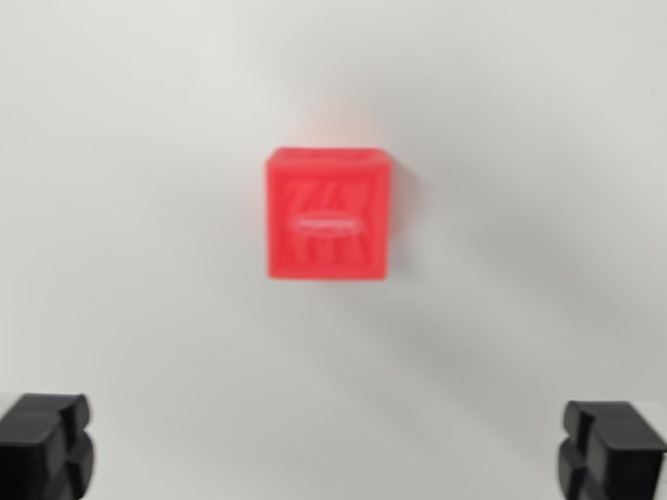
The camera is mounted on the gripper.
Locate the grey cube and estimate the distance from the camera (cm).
Grey cube not visible.

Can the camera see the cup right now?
No.

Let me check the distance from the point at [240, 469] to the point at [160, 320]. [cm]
10 cm.

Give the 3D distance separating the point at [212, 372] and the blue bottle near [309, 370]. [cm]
Not found.

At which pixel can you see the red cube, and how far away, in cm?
[327, 214], 26 cm

